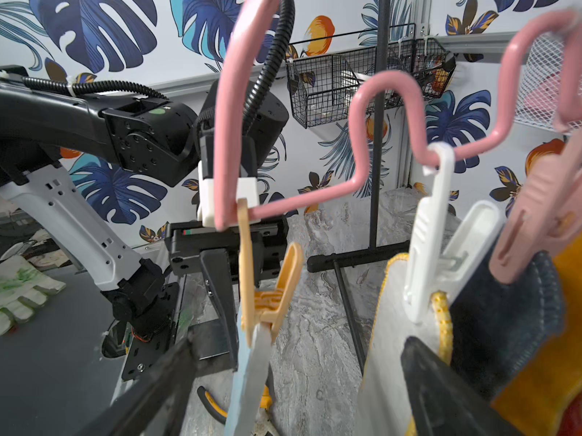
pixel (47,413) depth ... 42.8 cm
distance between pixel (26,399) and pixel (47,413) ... 6.3 cm
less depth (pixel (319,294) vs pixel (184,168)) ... pixel (184,168)
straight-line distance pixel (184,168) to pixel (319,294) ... 38.3 cm
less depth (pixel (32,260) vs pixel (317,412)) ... pixel (317,412)
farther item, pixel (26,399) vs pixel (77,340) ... pixel (77,340)
